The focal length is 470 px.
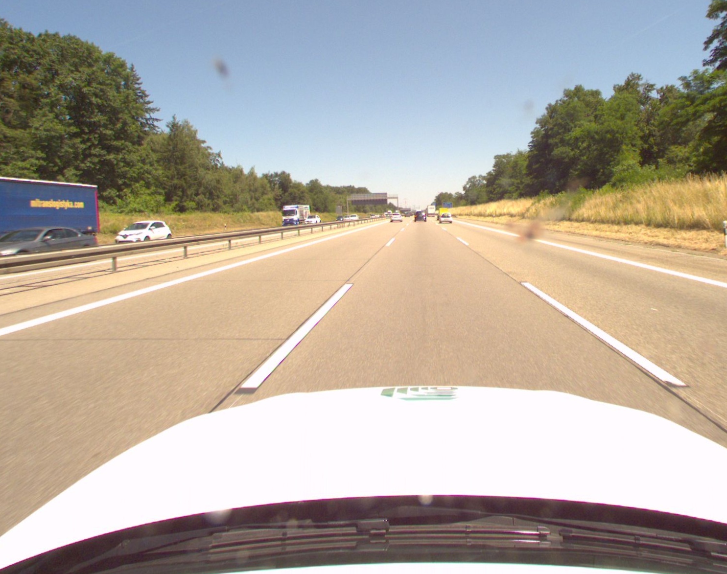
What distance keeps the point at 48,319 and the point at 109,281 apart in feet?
14.3

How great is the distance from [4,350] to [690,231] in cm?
2201

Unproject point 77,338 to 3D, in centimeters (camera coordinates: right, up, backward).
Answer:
(-343, -57, -640)

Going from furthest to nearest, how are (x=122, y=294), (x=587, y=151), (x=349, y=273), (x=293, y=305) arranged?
(x=587, y=151) → (x=349, y=273) → (x=122, y=294) → (x=293, y=305)

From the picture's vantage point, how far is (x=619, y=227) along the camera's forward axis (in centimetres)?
2561

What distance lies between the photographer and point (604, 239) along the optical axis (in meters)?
23.2

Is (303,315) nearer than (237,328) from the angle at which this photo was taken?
No

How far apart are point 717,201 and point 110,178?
219 ft

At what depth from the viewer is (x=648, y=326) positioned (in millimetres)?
5936

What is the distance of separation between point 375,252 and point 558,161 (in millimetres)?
65538

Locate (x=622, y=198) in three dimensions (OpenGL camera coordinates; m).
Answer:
(17.44, 5.72, -29.56)

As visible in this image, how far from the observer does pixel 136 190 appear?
66179 millimetres

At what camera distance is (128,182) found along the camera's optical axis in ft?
220

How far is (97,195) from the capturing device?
30.9 m

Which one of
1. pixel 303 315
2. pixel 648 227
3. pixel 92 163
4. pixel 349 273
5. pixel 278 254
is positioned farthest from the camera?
pixel 92 163

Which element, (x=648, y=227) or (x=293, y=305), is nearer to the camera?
(x=293, y=305)

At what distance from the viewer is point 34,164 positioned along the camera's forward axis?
165 ft

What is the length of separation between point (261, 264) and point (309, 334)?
9.04m

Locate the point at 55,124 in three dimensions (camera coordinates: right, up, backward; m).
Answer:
(-34.38, 18.41, -55.41)

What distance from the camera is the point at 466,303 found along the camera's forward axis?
7.76 meters

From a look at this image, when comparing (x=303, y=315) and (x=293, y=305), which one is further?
(x=293, y=305)

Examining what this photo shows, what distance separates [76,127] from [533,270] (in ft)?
217

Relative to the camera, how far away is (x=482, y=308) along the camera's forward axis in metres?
7.38
